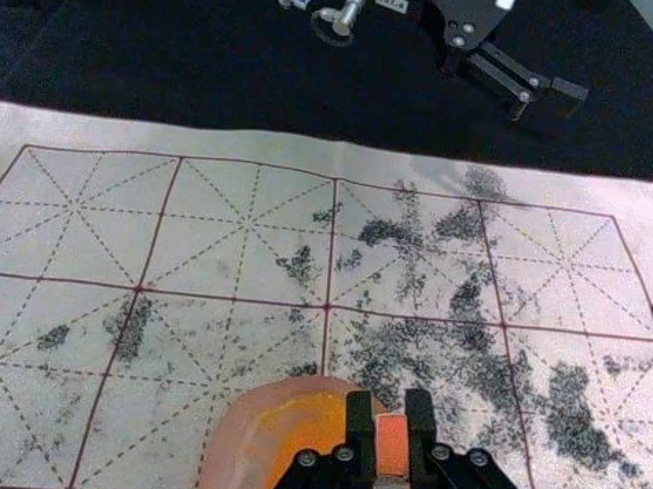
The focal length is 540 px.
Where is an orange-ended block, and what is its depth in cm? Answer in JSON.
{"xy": [391, 426], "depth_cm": 15.5}
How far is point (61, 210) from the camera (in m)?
0.306
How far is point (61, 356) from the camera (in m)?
0.249
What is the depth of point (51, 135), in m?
0.346
